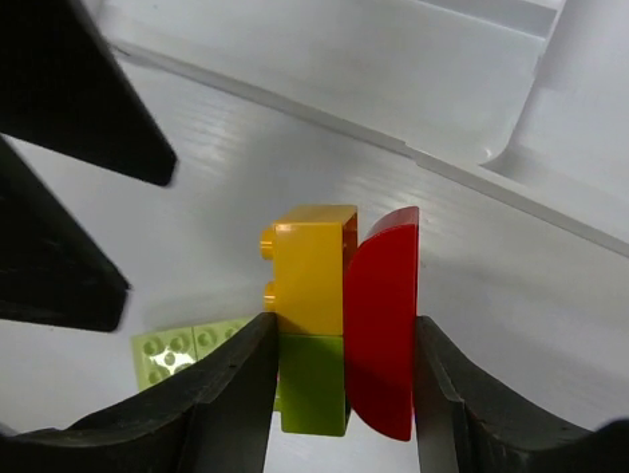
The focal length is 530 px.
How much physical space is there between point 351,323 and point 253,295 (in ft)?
0.562

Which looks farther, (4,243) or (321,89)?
(321,89)

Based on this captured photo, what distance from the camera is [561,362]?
25.2 cm

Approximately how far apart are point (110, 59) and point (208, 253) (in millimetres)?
146

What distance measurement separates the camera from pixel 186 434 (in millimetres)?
68

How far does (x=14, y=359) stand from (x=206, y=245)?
0.509 feet

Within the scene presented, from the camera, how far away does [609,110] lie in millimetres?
250

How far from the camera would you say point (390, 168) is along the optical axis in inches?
11.16

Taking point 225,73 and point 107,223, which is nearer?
point 225,73

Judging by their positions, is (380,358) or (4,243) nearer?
(4,243)

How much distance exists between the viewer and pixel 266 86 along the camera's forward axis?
11.98 inches

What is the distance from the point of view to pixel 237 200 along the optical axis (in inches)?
12.19

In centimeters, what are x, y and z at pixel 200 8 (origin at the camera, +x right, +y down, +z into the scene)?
(-6.6, -13.3, 31.9)

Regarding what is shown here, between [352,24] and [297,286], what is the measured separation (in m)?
0.199

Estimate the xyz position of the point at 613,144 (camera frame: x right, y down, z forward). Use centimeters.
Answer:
(14.9, -4.6, 24.9)

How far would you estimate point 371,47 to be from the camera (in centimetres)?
28.7

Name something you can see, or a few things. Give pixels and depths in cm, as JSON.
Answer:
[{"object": "white tray", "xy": [593, 115], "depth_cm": 25.3}]

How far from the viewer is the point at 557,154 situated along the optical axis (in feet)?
0.843
